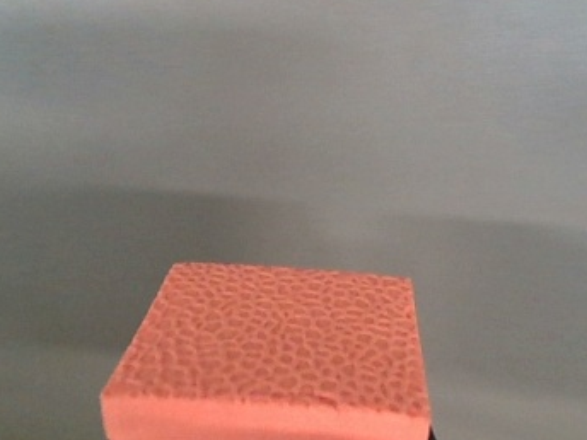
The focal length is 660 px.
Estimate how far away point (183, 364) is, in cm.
12.2
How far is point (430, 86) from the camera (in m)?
0.260
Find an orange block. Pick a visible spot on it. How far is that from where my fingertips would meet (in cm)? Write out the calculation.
Where the fingertips would meet: pixel (279, 410), depth ≈ 16.4 cm
Orange block: pixel (268, 401), depth ≈ 11.4 cm
Ahead = object depth - fingertip depth = 11.4 - 16.4 = -5.0 cm
Right of the fingertips ≈ 0.1 cm
Down from the fingertips ≈ -2.0 cm
Distance = sqrt(ahead^2 + right^2 + down^2) = sqrt((-5.0)^2 + 0.1^2 + (-2.0)^2) = 5.4 cm
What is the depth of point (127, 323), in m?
0.288
